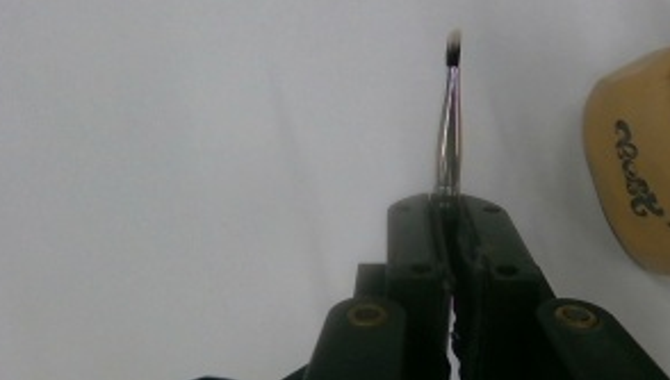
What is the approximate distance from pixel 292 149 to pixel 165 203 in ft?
0.168

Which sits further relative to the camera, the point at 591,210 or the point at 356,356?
the point at 591,210

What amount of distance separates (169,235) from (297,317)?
56 millimetres

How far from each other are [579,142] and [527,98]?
0.088ft

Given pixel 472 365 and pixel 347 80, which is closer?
pixel 472 365

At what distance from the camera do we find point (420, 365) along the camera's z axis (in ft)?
0.254

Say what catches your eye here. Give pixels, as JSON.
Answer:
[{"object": "thin dark stick", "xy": [450, 114]}]

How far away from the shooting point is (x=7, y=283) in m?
0.190

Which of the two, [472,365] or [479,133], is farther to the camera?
[479,133]

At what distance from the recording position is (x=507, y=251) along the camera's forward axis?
0.081 m

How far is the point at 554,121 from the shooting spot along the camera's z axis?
188 millimetres

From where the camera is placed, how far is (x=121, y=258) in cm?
18.9

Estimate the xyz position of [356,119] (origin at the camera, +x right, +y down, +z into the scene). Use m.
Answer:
(0.009, -0.027, 0.194)

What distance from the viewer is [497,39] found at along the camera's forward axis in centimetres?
19.7

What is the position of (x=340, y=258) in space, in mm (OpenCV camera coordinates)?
(3, 25, 182)

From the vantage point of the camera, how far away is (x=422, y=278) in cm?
7.7

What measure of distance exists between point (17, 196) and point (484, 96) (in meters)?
0.180

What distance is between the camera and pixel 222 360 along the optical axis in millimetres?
178
